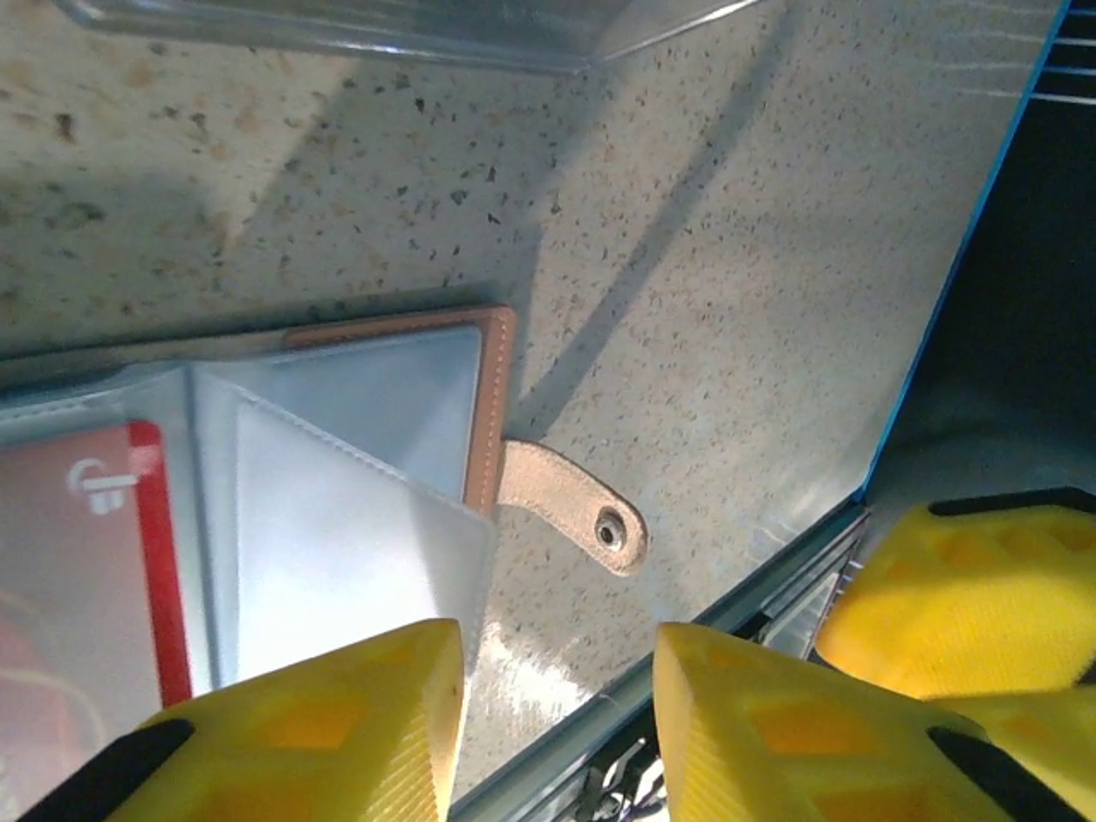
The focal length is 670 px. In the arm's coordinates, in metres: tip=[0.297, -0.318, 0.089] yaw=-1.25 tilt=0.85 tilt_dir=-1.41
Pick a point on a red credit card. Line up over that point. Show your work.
Red credit card: pixel (103, 567)
Where the gripper would land: (307, 459)
Offset right in the image: about -0.037 m
Offset up in the image: about -0.001 m
Image right, in the arm's axes = (cos(yaw), sin(yaw)) = (cos(-1.25), sin(-1.25)) = (0.315, -0.949)
Image up, in the arm's axes = (-sin(yaw), cos(yaw)) = (0.949, 0.315)
Move = offset right * image right + offset up * image up = -0.037 * (0.315, -0.949) + (-0.001) * (0.949, 0.315) = (-0.013, 0.035) m
New position = tip + move = (0.297, -0.318) + (-0.013, 0.035) = (0.284, -0.283) m
Distance to move = sqrt((-0.013)^2 + 0.035^2) = 0.037 m
Lined up before moving (within 0.02 m)? 0.037 >= 0.02, so no
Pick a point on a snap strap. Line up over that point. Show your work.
Snap strap: pixel (574, 504)
Where the gripper would land: (307, 459)
Offset right in the image: about 0.059 m
Offset up in the image: about -0.039 m
Image right, in the arm's axes = (cos(yaw), sin(yaw)) = (cos(-1.25), sin(-1.25)) = (0.315, -0.949)
Image up, in the arm's axes = (-sin(yaw), cos(yaw)) = (0.949, 0.315)
Move = offset right * image right + offset up * image up = 0.059 * (0.315, -0.949) + (-0.039) * (0.949, 0.315) = (-0.018, -0.068) m
New position = tip + move = (0.297, -0.318) + (-0.018, -0.068) = (0.279, -0.386) m
Distance to move = sqrt((-0.018)^2 + (-0.068)^2) = 0.070 m
Lined up before moving (within 0.02 m)? 0.070 >= 0.02, so no
